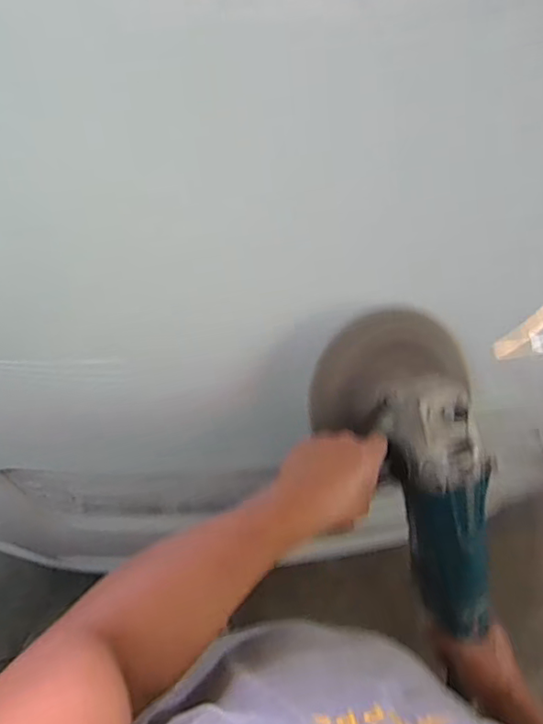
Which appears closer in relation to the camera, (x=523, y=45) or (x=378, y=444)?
(x=378, y=444)

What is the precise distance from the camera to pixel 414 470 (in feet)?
1.958

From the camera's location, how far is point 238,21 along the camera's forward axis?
2.652ft

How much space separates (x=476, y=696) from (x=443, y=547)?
184mm

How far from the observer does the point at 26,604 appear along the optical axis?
1.371 metres

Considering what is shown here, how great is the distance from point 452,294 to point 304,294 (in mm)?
814

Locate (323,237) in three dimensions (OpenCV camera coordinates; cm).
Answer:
(8.6, -20.5, 93.3)

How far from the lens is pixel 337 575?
142.9 centimetres

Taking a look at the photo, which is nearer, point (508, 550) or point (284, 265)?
point (284, 265)

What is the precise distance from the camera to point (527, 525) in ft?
4.940

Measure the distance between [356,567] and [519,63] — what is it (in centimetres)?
115.7

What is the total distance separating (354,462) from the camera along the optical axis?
539 mm

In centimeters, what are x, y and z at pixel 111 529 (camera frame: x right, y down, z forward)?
(-23.2, 24.3, 82.0)

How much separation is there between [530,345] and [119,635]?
1501mm

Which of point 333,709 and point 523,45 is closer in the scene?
point 333,709

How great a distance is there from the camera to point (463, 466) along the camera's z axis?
1.954 ft

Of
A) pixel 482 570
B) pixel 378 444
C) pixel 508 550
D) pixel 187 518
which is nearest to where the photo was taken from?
pixel 378 444

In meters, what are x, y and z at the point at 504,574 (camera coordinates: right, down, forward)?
(0.607, 0.552, 1.470)

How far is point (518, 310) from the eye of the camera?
1.559m

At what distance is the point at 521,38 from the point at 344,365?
766 mm

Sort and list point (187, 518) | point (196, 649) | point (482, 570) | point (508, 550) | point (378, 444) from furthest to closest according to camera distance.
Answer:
point (508, 550), point (187, 518), point (482, 570), point (378, 444), point (196, 649)

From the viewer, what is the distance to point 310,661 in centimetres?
44.1

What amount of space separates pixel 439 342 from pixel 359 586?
0.910m
